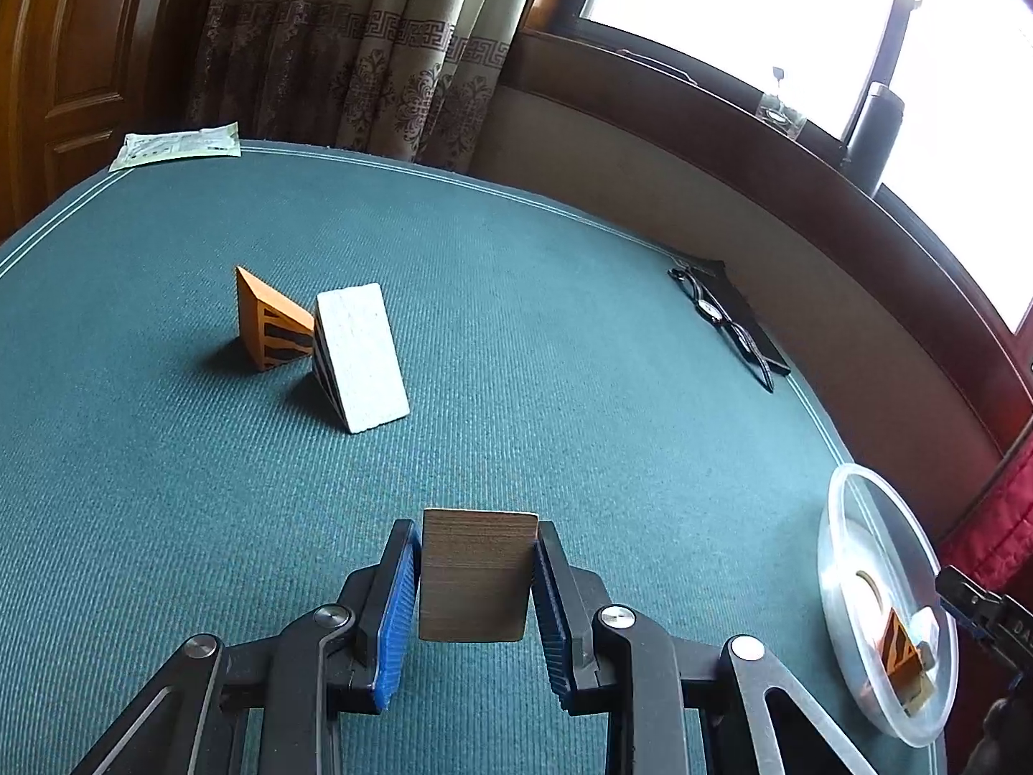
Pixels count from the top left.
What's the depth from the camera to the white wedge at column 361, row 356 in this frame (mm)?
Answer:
I'd say 178 millimetres.
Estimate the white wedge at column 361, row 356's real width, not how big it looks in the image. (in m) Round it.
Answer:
It measures about 0.04 metres.
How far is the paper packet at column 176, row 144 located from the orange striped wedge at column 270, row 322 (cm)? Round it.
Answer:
That's roughly 38 centimetres.
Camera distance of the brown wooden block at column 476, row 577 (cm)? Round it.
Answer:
Approximately 11 centimetres.
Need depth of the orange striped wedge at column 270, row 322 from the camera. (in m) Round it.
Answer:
Approximately 0.17 metres.
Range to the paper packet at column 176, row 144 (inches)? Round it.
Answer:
Roughly 13 inches from the viewpoint.
